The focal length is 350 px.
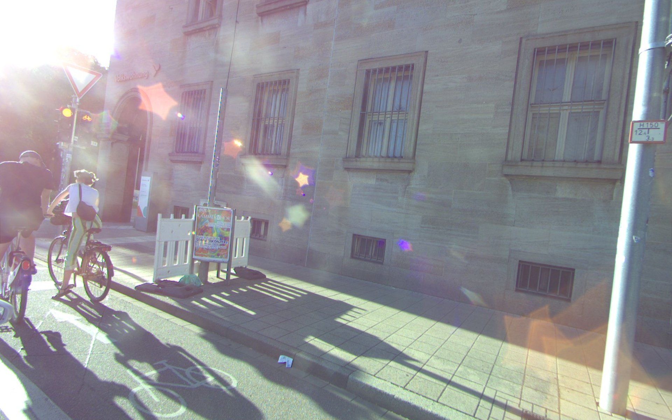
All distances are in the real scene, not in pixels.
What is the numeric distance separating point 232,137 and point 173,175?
286 centimetres

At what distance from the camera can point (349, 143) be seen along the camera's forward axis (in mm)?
7892

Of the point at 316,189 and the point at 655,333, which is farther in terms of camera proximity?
the point at 316,189

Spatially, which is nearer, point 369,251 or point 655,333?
point 655,333

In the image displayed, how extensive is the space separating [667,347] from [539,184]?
9.34 feet

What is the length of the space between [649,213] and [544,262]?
2983 millimetres

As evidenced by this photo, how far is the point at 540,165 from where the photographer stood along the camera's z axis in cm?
586

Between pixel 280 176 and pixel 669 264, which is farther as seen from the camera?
pixel 280 176

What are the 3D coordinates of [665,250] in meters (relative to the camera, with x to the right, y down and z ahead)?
(4.76, 0.44, 5.00)

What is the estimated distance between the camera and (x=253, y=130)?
31.5 ft

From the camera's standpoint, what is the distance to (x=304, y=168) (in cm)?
859

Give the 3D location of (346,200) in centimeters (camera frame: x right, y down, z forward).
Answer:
(20, -43, 792)

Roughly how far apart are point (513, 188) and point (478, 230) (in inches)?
36.5

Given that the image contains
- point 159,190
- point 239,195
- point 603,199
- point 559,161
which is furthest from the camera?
point 159,190

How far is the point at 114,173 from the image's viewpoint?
13.8 meters

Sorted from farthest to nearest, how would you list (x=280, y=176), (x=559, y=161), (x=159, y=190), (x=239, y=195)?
1. (x=159, y=190)
2. (x=239, y=195)
3. (x=280, y=176)
4. (x=559, y=161)

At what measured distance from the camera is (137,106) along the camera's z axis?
44.8ft

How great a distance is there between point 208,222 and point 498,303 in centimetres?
522

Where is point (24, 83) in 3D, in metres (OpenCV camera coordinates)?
(-29.84, -12.46, 32.96)

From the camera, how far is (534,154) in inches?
238

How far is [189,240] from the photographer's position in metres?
5.73

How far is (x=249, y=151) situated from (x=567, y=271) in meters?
7.77

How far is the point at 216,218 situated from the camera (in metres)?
5.77
